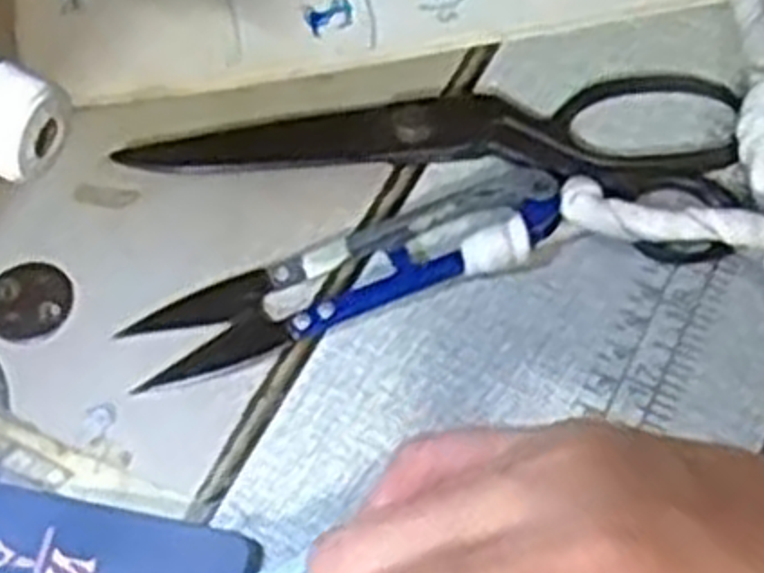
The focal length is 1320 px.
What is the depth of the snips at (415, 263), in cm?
34.7
